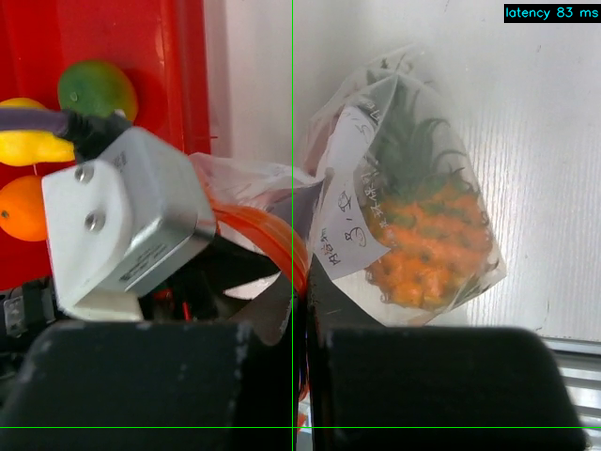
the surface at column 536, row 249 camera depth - 0.335 metres
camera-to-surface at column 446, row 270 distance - 0.298 metres
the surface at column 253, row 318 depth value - 0.087 metres
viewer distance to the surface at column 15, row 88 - 0.431 metres
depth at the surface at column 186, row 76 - 0.323 metres
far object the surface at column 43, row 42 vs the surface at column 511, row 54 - the surface at column 43, row 42
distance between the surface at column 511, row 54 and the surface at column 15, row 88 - 0.539 metres
